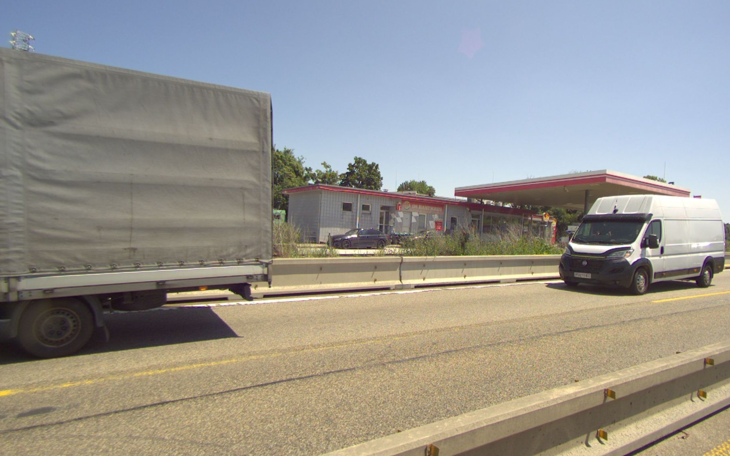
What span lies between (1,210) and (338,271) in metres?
6.33

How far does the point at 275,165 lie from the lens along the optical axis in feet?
18.2

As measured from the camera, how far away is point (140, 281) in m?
4.75

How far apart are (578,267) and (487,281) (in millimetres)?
2612

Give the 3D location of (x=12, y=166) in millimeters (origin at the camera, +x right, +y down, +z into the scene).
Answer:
(-3623, -606, 4090)

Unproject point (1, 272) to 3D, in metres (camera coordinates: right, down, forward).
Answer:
(-3.77, 0.45, 4.11)

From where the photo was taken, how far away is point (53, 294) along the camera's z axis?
4.32 meters

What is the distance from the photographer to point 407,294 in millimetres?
9023

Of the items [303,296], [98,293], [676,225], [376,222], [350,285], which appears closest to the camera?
[98,293]

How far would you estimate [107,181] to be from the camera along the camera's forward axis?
4.57m

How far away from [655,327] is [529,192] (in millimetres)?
32639

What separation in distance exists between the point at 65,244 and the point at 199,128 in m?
1.94

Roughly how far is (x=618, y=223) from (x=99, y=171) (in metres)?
13.6

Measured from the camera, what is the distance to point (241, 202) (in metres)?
5.36

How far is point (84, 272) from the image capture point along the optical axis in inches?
173

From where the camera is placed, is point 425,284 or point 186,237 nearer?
point 186,237

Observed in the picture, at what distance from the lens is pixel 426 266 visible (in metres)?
10.9

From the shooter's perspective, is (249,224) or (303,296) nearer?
(249,224)

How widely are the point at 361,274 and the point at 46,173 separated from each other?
6.73 metres

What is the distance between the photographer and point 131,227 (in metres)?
4.70

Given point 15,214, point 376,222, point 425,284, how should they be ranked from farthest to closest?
point 376,222, point 425,284, point 15,214

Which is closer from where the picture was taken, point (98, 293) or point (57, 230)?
point (57, 230)

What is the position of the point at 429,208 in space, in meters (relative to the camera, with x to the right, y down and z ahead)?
(6.06, -1.79, 37.36)
